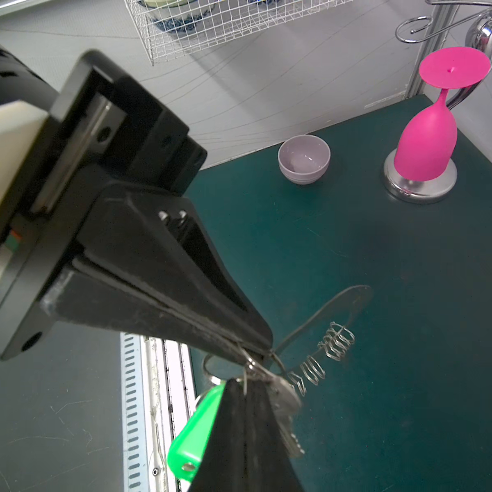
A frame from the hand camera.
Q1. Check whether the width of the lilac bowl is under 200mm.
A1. Yes

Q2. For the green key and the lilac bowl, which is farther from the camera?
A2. The lilac bowl

